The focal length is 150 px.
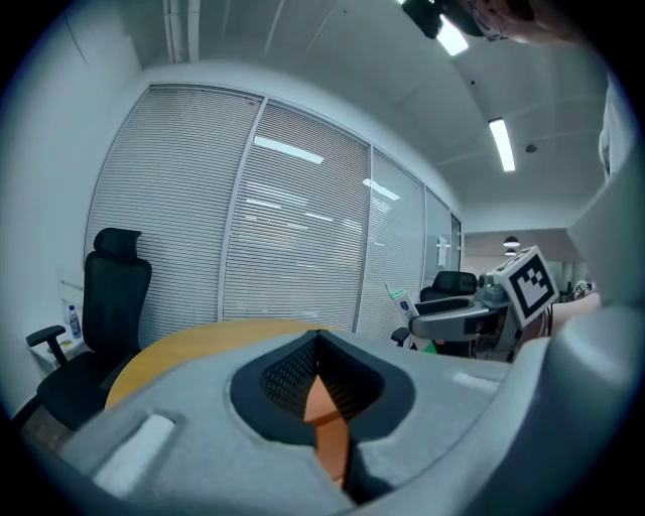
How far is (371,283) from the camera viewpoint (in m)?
1.39

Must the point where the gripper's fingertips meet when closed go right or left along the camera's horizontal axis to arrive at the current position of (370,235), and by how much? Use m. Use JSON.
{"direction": "right", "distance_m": 0.444}

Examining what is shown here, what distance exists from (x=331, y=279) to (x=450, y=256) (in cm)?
268.2

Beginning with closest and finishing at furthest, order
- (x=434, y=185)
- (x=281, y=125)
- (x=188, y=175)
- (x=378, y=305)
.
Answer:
(x=188, y=175) < (x=281, y=125) < (x=378, y=305) < (x=434, y=185)

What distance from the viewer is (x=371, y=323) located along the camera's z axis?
1411 millimetres

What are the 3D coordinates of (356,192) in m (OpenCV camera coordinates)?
(0.312, -0.574, 1.300)

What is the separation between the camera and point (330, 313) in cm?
119.6

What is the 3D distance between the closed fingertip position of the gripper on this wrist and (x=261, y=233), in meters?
0.95

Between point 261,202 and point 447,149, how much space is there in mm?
3514

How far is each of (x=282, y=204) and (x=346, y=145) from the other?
2.917ft

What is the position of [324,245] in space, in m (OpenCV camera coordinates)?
(0.017, -0.083, 1.158)

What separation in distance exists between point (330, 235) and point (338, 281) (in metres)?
0.38

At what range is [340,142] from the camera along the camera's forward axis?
121.6cm

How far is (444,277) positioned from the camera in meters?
0.98

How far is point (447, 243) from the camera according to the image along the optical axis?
7.552 ft

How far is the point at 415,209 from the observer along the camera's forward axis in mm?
1766

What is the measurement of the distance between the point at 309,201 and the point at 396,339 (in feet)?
3.63

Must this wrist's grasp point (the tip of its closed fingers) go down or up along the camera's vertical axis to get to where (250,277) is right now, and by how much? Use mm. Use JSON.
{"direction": "down", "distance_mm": 84}

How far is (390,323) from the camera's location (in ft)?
5.11

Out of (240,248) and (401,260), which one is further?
(401,260)

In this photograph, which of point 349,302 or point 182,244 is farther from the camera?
point 349,302

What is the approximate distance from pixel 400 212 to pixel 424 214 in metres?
0.61

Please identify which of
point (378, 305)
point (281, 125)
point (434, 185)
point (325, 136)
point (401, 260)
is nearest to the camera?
point (281, 125)

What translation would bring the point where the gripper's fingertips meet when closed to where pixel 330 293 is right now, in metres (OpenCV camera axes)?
(0.058, 0.248, 1.083)

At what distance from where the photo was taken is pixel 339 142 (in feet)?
3.98

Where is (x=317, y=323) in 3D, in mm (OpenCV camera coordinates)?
(-30, 529, 1144)

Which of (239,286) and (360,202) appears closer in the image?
(239,286)
